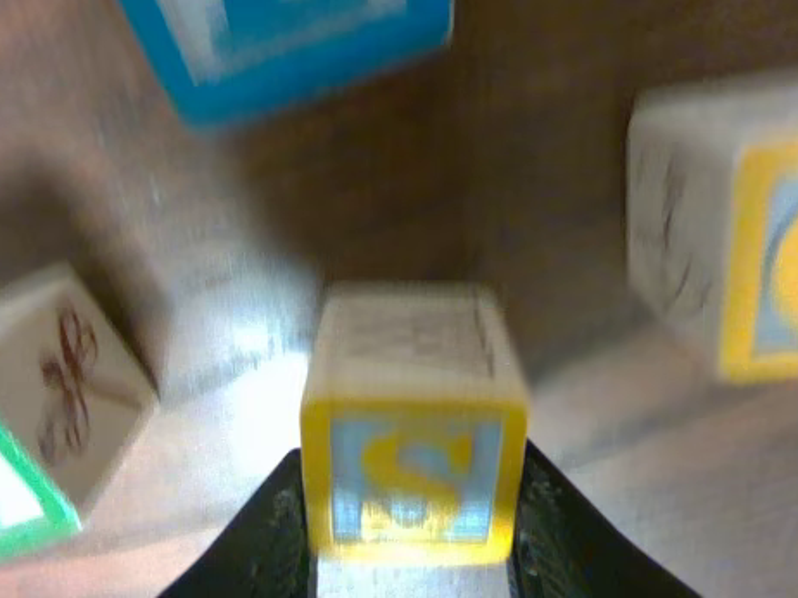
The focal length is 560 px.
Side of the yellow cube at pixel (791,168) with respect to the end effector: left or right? Right
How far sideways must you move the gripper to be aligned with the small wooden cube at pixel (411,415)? 0.3 cm right
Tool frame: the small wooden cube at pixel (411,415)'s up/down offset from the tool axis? 2.5 cm up
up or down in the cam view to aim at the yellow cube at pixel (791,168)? Up
